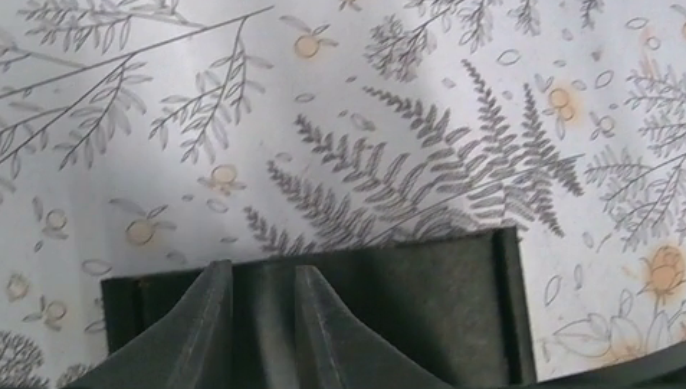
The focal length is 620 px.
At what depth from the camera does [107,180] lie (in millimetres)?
194

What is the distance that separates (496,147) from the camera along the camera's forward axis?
245 millimetres

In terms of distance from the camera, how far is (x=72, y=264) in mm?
187

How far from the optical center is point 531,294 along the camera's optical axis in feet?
0.800

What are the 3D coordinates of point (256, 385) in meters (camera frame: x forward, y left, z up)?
(0.181, 0.026, -0.056)

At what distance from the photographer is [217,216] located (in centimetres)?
20.5

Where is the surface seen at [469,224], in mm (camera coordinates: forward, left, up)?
(238, -47, -11)

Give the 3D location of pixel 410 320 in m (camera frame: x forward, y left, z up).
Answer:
(0.196, -0.020, -0.039)

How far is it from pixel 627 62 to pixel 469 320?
0.142m

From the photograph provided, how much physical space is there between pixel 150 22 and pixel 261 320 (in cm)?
10.6

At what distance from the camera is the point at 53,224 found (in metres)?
0.187

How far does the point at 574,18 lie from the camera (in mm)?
265

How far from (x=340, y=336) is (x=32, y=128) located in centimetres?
13.9

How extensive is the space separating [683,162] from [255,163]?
0.609 ft

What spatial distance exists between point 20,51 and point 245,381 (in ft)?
0.412

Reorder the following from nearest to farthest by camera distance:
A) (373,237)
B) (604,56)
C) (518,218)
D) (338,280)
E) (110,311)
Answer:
1. (110,311)
2. (338,280)
3. (373,237)
4. (518,218)
5. (604,56)

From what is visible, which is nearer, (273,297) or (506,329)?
(273,297)

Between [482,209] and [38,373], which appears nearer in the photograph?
[38,373]

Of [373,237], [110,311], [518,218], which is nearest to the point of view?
[110,311]

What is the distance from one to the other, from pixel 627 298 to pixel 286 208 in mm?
145

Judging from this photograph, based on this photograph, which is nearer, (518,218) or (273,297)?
(273,297)

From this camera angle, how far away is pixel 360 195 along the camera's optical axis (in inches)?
8.81

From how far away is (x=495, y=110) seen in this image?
24.7 centimetres
